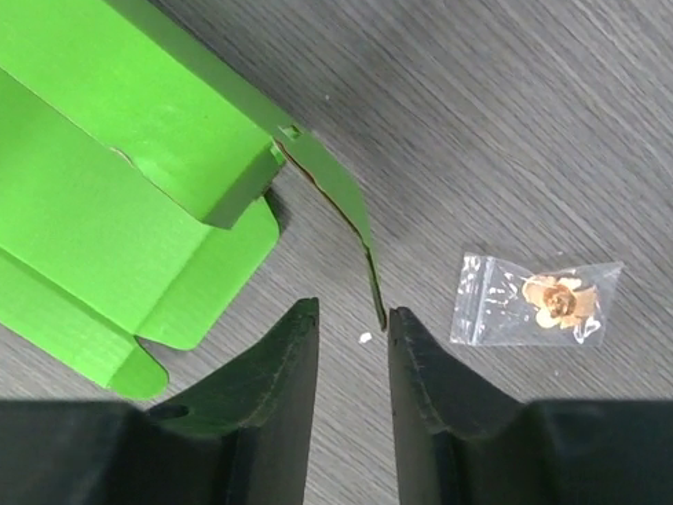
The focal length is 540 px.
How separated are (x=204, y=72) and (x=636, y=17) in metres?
0.15

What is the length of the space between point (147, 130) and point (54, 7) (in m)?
0.03

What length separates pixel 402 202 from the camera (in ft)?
0.66

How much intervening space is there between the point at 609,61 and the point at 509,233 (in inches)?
2.72

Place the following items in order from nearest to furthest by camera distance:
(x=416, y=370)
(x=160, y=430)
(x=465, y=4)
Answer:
(x=160, y=430)
(x=416, y=370)
(x=465, y=4)

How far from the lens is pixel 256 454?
0.07 m

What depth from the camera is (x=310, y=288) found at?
0.706 feet

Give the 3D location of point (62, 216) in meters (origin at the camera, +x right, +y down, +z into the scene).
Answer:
(-0.104, -0.014, 0.209)

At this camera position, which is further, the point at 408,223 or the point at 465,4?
the point at 408,223

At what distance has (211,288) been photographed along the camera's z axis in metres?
0.20

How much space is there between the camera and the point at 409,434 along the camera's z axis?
0.285 feet

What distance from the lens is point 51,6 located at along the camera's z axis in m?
0.10

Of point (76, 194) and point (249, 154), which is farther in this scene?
point (76, 194)

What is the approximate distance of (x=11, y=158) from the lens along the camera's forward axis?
203mm

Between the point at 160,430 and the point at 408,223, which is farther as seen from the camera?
the point at 408,223

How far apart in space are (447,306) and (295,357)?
0.12 metres

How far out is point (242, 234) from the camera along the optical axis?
0.20 metres

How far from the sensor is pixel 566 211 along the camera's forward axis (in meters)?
0.20

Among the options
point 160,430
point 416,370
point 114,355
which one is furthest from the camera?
point 114,355

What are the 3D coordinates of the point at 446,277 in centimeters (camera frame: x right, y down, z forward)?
(4.3, 1.0, 21.1)

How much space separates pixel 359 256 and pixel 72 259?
0.367 ft

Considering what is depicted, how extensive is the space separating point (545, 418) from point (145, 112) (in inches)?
3.77

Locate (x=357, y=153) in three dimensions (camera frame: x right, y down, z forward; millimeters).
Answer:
(8, -36, 197)
